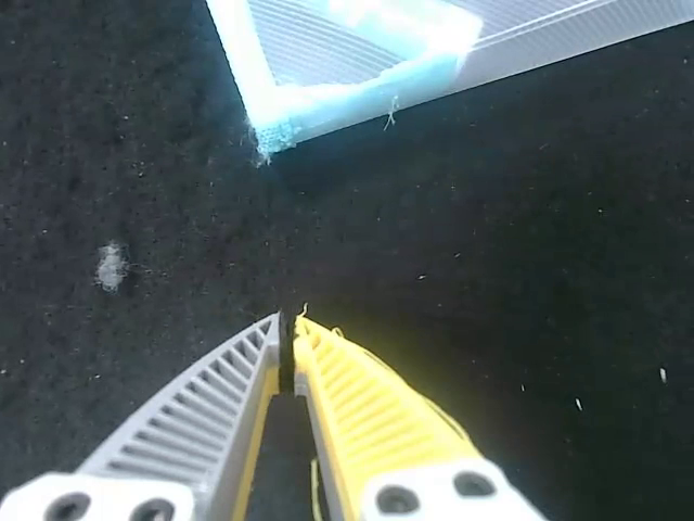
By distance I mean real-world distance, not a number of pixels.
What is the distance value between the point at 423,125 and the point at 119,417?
132mm

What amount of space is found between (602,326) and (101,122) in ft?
0.569

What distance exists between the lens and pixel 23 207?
16.1 cm

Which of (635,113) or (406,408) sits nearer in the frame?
(406,408)

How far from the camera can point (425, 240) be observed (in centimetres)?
15.6

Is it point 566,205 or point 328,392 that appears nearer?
point 328,392

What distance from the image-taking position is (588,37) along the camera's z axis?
16.7cm

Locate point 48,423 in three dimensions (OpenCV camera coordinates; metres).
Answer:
(-0.085, 0.050, 0.146)

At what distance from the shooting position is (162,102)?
16.8 cm

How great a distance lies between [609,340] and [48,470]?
0.170 meters

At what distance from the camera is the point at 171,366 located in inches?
5.86

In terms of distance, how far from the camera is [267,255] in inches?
6.14

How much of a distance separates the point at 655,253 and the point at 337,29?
12.6cm

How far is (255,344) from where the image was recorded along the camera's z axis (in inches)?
4.68

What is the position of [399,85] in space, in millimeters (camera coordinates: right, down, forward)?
(19, -51, 148)

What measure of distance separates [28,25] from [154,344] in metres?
0.125

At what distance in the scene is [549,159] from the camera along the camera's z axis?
0.530 ft

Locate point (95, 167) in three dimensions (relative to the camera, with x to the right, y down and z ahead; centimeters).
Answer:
(-7.9, -2.9, 16.3)

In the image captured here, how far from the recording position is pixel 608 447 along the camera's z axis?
14.2 centimetres

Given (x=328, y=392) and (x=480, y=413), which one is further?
(x=480, y=413)

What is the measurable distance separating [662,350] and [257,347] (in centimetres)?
12.0
